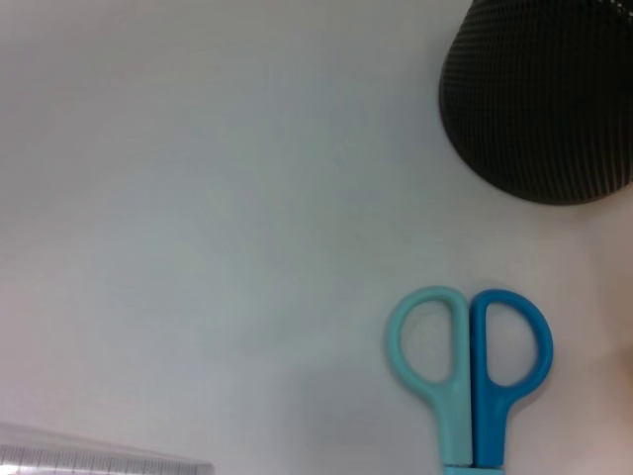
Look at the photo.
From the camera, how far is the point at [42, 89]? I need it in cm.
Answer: 20.7cm.
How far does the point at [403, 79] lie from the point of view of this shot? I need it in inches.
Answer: 8.4in.
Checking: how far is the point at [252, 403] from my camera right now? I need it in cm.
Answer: 18.6cm.
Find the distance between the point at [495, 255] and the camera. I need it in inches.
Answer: 7.9in.
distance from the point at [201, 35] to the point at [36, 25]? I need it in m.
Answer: 0.058m.
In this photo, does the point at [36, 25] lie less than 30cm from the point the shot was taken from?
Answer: Yep.
